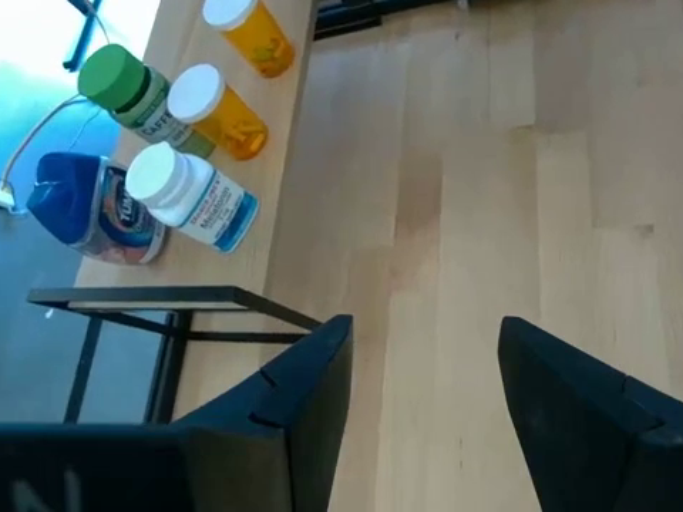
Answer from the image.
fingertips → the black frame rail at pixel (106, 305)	32cm.
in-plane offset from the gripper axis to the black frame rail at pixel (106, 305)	22cm to the left; 9cm down.
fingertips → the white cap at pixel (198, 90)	29cm.
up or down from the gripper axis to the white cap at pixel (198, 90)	Up.
